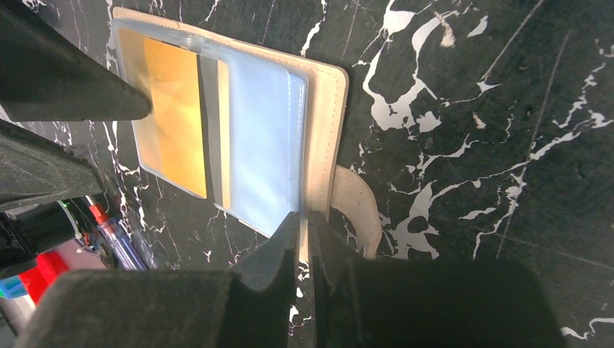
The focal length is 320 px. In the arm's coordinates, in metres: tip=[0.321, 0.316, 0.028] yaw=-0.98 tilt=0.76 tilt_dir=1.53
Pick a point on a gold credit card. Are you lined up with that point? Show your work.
Gold credit card: pixel (174, 116)
Spot straight below the gripper: (299, 208)
Offset right in the image: about -0.090 m
Offset up in the image: about 0.033 m
Image right, in the arm's axes = (cos(yaw), sin(yaw)) = (cos(-0.98), sin(-0.98)) = (0.557, -0.830)
Image up, in the arm's axes = (-sin(yaw), cos(yaw)) = (0.830, 0.557)
Move = offset right * image right + offset up * image up = -0.090 * (0.557, -0.830) + 0.033 * (0.830, 0.557) = (-0.023, 0.093) m
Target = tip + move = (0.321, 0.316) + (-0.023, 0.093) = (0.298, 0.409) m
Distance to move = sqrt((-0.023)^2 + 0.093^2) = 0.096 m
Lined up (within 0.02 m)? 0.096 >= 0.02, so no
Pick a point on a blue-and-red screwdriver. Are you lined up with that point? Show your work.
Blue-and-red screwdriver: pixel (119, 243)
Spot straight below the gripper: (299, 208)
Offset right in the image: about -0.258 m
Offset up in the image: about -0.142 m
Image right, in the arm's axes = (cos(yaw), sin(yaw)) = (cos(-0.98), sin(-0.98)) = (0.557, -0.830)
Image up, in the arm's axes = (-sin(yaw), cos(yaw)) = (0.830, 0.557)
Move = offset right * image right + offset up * image up = -0.258 * (0.557, -0.830) + (-0.142) * (0.830, 0.557) = (-0.262, 0.135) m
Target = tip + move = (0.321, 0.316) + (-0.262, 0.135) = (0.059, 0.451) m
Distance to move = sqrt((-0.262)^2 + 0.135^2) = 0.295 m
Lined up (within 0.02 m)? 0.295 >= 0.02, so no
